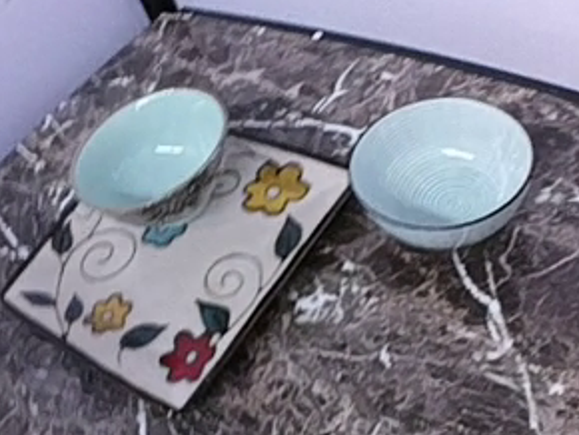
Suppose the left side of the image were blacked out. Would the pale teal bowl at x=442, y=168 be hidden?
no

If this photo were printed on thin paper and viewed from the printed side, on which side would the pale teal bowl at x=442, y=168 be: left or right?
right

